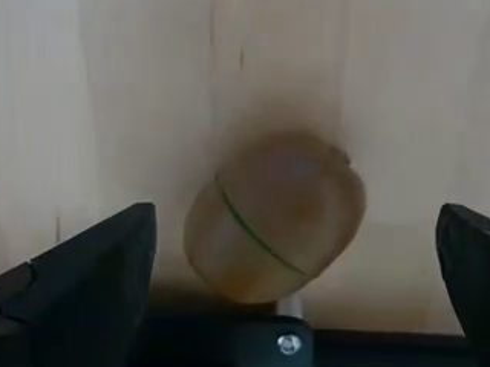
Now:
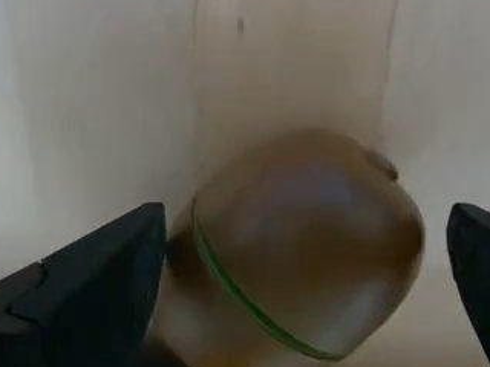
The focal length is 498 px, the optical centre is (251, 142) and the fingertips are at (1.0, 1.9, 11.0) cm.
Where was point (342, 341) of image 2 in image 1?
[313, 264]
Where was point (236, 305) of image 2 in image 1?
[247, 239]
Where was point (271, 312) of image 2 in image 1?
[268, 245]
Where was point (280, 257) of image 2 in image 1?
[274, 219]
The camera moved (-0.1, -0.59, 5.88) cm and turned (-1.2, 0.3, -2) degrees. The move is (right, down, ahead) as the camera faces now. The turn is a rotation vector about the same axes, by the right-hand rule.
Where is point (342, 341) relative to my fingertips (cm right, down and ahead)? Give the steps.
Same point in image 1: (313, 264)
Lens distortion: small
Without the rotation = (313, 264) rotated by (1.2, -0.3, 2) degrees = (306, 255)
Parallax in y = 255 − 341 = -86 px
Pixels from centre = 255 − 142 = 113 px
Depth = (focal length × move down − pixels from centre × move ahead) / parallax = (498 × (-0.59) − 113 × 5.88) / (-86) = (-293.82 − 664.44) / (-86) = -958.26 / (-86) = 11.1 cm
Right of the camera = (x − centre x) × depth / focal length = (342 − 251) × 11.1 / 498 = 2.0 cm
Down from the camera = (y − centre y) × depth / focal length = (341 − 142) × 11.1 / 498 = 4.4 cm
Offset = (right, down, depth) − fingertips = (2.0, 4.4, 11.1) − (1.0, 1.9, 11.0) = (1.0, 2.5, 0.1) cm
If I closed now, would that point be between the fingertips? no
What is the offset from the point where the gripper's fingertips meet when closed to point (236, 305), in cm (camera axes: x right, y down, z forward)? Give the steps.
Same point in image 1: (247, 239)
Lens distortion: small
Without the rotation = (247, 239) rotated by (1.2, -0.3, 2) degrees = (241, 228)
Parallax in y = 228 − 305 = -77 px
Pixels from centre = 228 − 142 = 86 px
Depth = (focal length × move down − pixels from centre × move ahead) / parallax = (498 × (-0.59) − 86 × 5.88) / (-77) = (-293.82 − 505.68) / (-77) = -799.5 / (-77) = 10.4 cm
Right of the camera = (x − centre x) × depth / focal length = (236 − 251) × 10.4 / 498 = -0.3 cm
Down from the camera = (y − centre y) × depth / focal length = (305 − 142) × 10.4 / 498 = 3.4 cm
Offset = (right, down, depth) − fingertips = (-0.3, 3.4, 10.4) − (1.0, 1.9, 11.0) = (-1.3, 1.5, -0.6) cm
If I closed now, would that point be between the fingertips? maybe
